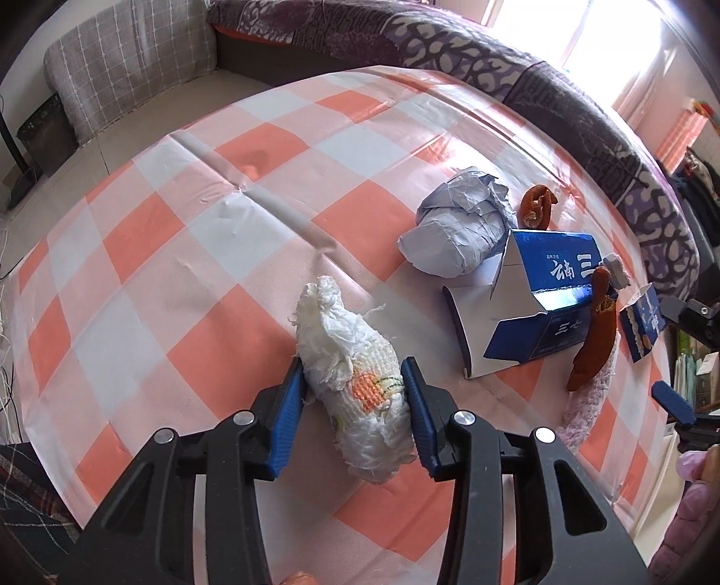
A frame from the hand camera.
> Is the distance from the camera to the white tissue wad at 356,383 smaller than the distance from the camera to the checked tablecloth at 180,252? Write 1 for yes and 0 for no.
1
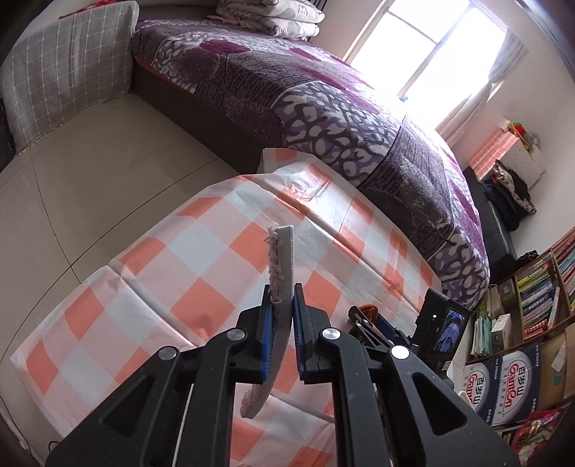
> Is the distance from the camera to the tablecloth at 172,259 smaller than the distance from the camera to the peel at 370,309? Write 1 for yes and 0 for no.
1
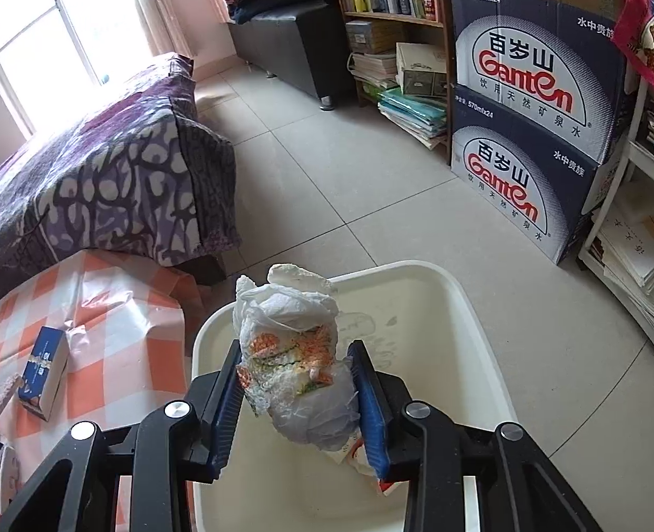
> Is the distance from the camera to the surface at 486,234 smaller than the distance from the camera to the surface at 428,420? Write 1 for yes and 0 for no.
0
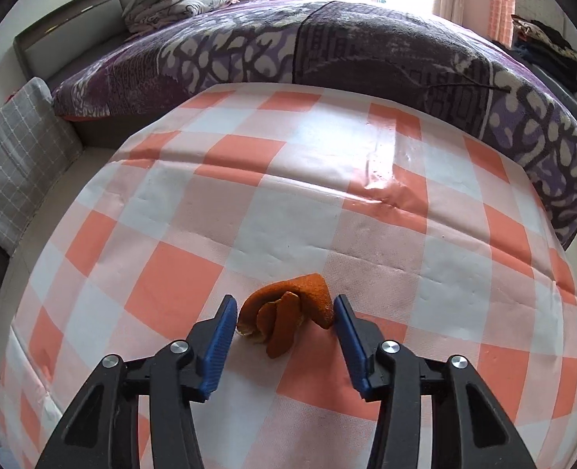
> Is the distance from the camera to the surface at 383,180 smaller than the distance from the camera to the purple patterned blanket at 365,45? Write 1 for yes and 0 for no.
1
